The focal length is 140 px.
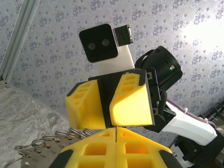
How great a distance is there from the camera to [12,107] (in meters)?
0.605

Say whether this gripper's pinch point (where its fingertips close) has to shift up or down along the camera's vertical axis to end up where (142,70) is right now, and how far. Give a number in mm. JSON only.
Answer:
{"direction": "up", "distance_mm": 50}

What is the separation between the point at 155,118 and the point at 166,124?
5.5 centimetres

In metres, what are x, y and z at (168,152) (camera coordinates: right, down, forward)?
(0.025, 0.031, 0.061)

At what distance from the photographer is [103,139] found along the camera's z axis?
74 mm

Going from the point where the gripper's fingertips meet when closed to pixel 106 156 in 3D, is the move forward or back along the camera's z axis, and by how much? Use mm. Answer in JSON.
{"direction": "back", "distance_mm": 34}

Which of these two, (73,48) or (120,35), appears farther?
(73,48)

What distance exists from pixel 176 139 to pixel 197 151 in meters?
0.070

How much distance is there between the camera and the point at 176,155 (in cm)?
42.8

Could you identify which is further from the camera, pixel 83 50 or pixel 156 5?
pixel 83 50

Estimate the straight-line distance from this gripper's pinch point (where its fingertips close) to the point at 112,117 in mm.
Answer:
12

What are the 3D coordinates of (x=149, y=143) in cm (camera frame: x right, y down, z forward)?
(1.8, 3.0, 6.9)

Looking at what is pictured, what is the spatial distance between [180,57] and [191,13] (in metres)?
0.190

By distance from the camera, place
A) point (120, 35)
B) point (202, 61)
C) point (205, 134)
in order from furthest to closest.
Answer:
point (202, 61) > point (205, 134) > point (120, 35)

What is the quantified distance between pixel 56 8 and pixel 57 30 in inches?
3.76

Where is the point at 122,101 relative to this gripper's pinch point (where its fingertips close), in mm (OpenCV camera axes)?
(5, -23, 7)

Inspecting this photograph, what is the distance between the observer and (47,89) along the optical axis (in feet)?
2.501

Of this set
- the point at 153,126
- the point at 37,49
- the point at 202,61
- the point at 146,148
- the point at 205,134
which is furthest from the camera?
the point at 37,49

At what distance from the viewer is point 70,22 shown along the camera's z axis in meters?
0.633

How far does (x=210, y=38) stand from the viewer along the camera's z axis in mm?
600

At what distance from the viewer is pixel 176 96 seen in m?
0.709

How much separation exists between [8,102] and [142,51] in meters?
0.654

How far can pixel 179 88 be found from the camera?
0.693 m

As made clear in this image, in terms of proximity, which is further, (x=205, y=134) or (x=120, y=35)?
(x=205, y=134)

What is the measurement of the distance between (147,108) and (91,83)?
0.221 feet

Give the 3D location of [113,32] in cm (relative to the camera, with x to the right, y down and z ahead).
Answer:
(0.0, -6.0, 16.0)

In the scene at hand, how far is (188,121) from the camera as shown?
1.068 ft
